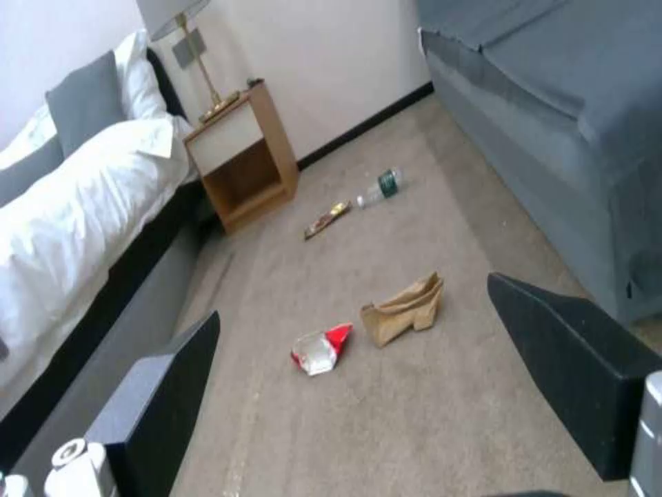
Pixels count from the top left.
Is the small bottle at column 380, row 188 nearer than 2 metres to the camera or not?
Yep.
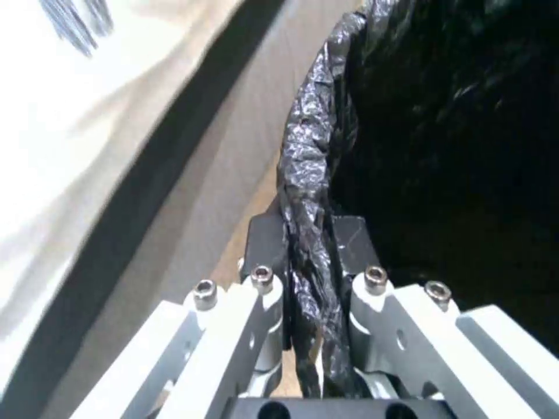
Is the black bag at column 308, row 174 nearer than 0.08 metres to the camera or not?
Nope.
